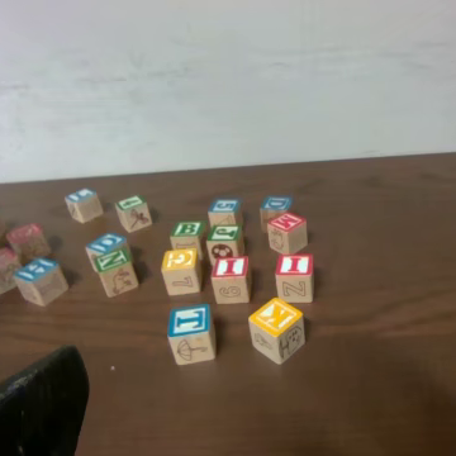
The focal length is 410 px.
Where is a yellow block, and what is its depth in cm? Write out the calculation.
Position in the image: (276, 316)
Edges: (261, 329), (289, 305)
Apparent size = sqrt((289 - 261)**2 + (329 - 305)**2) = 37 px
Actual size ~ 2.9 cm
Distance from the camera = focal length * actual size / apparent size = 410 * 2.9 / 37 = 32.1 cm
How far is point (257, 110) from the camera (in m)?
0.59
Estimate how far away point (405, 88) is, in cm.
57.0
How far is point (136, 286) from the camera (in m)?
0.39
